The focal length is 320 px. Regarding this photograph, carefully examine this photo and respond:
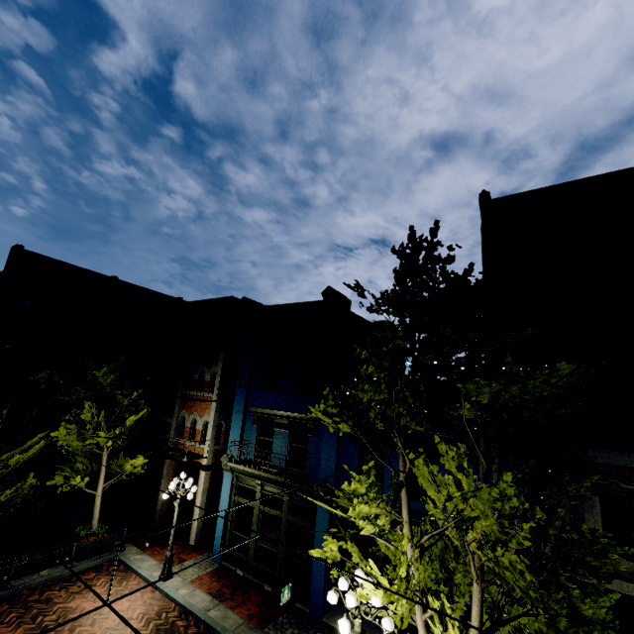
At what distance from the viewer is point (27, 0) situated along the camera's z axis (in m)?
75.9

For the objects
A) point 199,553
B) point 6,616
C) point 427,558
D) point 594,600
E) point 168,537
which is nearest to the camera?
point 594,600

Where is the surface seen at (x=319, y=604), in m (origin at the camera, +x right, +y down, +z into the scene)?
(0.08, 9.60, 10.57)

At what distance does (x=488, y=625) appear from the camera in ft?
20.7

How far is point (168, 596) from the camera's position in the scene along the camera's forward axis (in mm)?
11039

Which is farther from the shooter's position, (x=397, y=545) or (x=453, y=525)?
(x=397, y=545)

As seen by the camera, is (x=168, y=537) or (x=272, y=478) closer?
(x=272, y=478)

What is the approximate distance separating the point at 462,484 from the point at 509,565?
128 cm

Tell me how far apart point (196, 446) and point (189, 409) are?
206 cm

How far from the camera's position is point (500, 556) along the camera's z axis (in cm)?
528

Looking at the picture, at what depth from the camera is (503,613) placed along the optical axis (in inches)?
245

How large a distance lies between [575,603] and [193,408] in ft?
52.4

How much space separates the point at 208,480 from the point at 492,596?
1273 centimetres

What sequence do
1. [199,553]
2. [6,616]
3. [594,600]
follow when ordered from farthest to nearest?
[199,553] > [6,616] > [594,600]

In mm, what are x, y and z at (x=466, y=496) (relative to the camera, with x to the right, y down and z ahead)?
(2550, 3075, 5422)

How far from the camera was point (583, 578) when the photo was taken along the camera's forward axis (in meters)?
5.43

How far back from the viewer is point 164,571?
11.9m

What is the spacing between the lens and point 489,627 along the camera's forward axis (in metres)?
6.15

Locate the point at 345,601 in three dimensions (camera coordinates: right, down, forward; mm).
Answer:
(605, 6103, 6793)

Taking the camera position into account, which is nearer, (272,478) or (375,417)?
(375,417)

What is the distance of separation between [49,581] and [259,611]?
773 centimetres

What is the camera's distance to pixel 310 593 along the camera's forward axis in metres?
10.8

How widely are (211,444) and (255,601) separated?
6599 mm
